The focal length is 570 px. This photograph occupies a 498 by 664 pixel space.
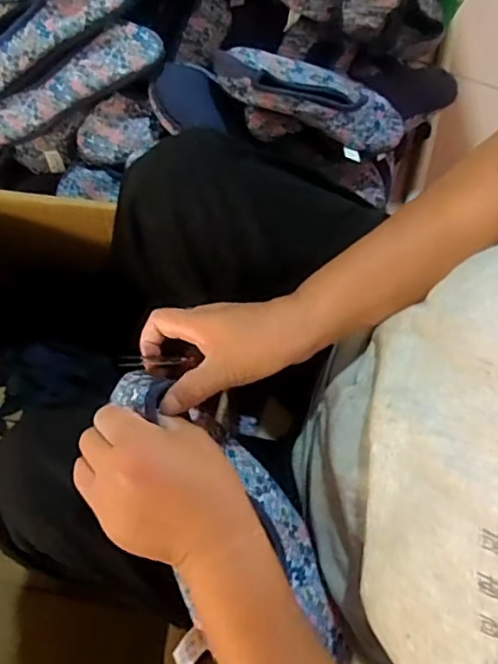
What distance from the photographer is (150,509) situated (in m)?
0.36

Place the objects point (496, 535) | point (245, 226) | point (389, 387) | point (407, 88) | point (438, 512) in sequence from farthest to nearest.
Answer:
point (407, 88) → point (245, 226) → point (389, 387) → point (438, 512) → point (496, 535)

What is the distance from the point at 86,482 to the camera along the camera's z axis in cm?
37.8

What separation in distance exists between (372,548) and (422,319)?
14.6 centimetres

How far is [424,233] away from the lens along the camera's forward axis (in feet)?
1.33

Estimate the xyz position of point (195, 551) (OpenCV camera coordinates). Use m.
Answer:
(-0.033, 0.133, 0.355)

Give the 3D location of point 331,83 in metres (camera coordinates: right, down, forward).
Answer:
(0.105, -0.318, 0.717)

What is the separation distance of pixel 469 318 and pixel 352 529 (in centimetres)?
16.1

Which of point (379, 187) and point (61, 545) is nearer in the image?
point (61, 545)

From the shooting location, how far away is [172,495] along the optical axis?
361mm

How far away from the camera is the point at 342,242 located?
0.51 m

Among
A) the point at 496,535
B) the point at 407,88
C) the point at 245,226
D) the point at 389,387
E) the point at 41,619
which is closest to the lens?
the point at 496,535

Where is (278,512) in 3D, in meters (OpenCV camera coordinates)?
(0.021, 0.135, 0.441)

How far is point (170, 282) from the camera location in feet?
1.74

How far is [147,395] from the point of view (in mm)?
407

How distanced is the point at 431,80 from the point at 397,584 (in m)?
0.77

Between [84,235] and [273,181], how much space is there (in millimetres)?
292

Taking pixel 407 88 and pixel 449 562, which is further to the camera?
pixel 407 88

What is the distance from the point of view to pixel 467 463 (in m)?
0.30

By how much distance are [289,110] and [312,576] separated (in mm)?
513

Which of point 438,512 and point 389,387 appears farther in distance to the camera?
point 389,387

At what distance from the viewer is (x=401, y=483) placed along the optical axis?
34.3cm

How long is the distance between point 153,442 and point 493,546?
19.6 centimetres
